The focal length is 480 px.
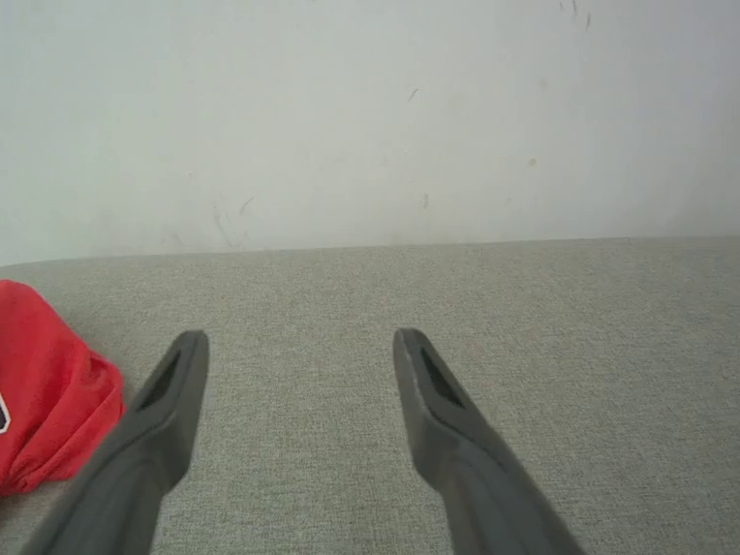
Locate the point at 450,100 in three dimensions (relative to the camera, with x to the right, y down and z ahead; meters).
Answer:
(0.090, -0.202, 0.555)

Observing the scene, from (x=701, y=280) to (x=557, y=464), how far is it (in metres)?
0.284

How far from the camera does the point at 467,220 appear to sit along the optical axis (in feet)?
2.114

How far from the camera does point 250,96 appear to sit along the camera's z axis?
523 mm

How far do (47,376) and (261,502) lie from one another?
139 mm

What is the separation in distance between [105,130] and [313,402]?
43.4cm

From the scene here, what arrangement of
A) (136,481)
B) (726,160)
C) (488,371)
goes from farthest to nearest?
1. (726,160)
2. (488,371)
3. (136,481)

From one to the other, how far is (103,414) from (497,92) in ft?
1.676

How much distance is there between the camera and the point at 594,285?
0.425m

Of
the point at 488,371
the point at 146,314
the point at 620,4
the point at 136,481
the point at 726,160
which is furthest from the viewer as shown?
the point at 726,160

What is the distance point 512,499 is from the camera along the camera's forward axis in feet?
0.223

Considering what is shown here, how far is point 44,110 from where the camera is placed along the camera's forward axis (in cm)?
49.8

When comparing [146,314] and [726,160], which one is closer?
[146,314]

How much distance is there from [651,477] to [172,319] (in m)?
0.321

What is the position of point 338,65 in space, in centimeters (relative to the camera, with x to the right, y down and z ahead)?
(-3.5, -23.2, 51.8)

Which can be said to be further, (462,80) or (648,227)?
(648,227)

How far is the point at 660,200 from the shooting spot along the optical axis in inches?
26.03

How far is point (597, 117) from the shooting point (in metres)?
0.589

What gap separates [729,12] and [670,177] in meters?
0.193

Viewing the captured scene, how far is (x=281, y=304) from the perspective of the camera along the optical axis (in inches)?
14.82

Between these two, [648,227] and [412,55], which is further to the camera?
[648,227]

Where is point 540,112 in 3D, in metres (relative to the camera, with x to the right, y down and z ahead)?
(0.197, -0.192, 0.577)

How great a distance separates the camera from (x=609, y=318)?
382 mm
